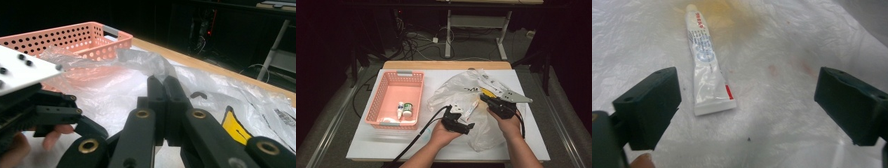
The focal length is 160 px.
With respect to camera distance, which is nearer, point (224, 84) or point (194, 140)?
point (194, 140)

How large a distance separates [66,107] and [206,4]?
1038 millimetres

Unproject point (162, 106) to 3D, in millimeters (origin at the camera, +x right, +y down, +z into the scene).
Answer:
(7, 11, 82)

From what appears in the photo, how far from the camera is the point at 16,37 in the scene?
0.403 metres

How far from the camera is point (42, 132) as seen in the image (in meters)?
0.184

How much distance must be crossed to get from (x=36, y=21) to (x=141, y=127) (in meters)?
1.208

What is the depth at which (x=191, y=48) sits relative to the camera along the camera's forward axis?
1.809m

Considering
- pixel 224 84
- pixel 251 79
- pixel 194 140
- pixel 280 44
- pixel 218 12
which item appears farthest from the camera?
pixel 218 12

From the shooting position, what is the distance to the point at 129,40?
39.5 centimetres

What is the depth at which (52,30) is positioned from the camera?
453mm

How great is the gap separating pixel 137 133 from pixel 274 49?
1617 millimetres

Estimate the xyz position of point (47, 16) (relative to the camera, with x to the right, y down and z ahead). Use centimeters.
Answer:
(-64.0, -43.0, 102.9)

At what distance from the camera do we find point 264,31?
1.347 m

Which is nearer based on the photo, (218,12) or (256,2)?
(256,2)

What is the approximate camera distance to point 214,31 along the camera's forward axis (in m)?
1.789

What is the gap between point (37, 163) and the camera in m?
0.217

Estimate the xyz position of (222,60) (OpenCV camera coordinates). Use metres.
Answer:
(0.809, -0.254, 1.770)

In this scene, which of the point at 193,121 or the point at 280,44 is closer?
the point at 193,121

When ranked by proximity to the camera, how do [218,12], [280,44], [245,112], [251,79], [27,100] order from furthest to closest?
[218,12]
[280,44]
[251,79]
[245,112]
[27,100]

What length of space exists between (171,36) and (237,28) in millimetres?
630

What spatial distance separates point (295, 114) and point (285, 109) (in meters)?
0.014

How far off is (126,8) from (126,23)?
0.123 meters

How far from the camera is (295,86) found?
1.475 m
